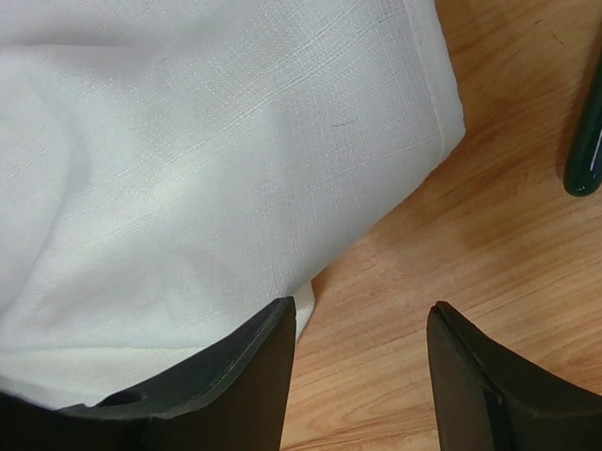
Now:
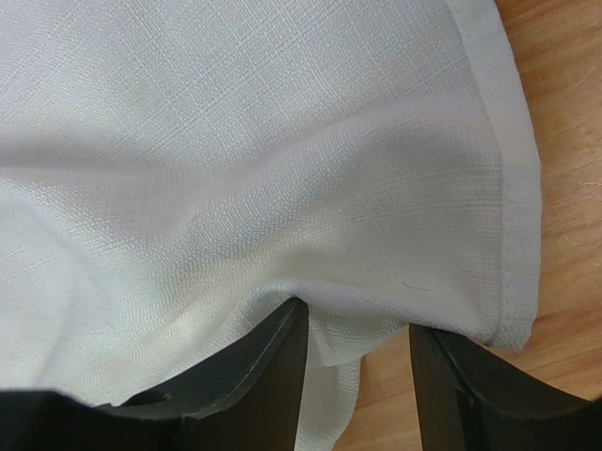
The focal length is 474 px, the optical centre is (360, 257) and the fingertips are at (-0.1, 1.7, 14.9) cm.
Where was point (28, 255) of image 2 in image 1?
[37, 141]
